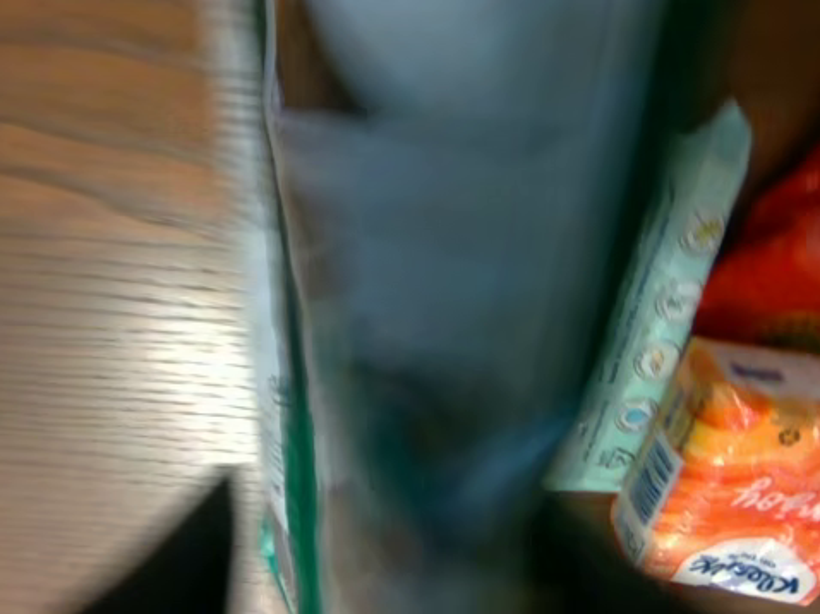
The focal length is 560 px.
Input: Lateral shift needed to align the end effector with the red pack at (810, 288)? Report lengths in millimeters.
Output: 123 millimeters right or so.
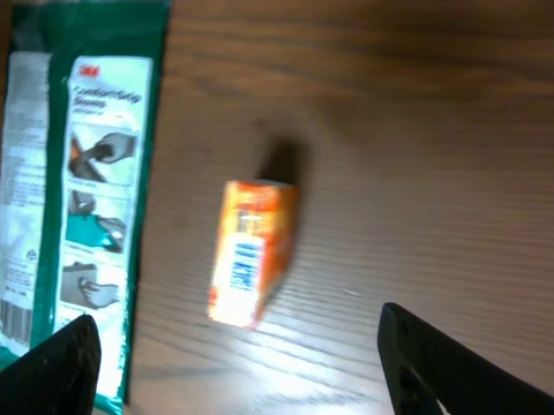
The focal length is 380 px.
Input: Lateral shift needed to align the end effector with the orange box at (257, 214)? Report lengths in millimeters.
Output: 13 millimeters right or so.
